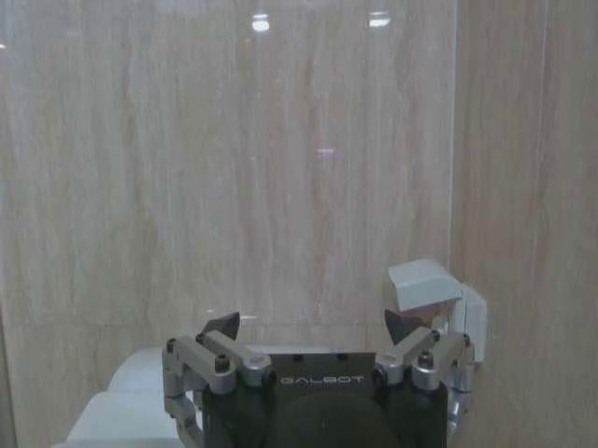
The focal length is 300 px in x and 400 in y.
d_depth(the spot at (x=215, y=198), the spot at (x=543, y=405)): 0.278 m
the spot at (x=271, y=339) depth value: 0.693 m
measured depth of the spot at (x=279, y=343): 0.693 m
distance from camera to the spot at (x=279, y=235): 0.672 m
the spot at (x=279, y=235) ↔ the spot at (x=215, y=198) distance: 0.156 m
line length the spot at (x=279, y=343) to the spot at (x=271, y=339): 0.021 m
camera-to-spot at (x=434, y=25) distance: 0.627 m
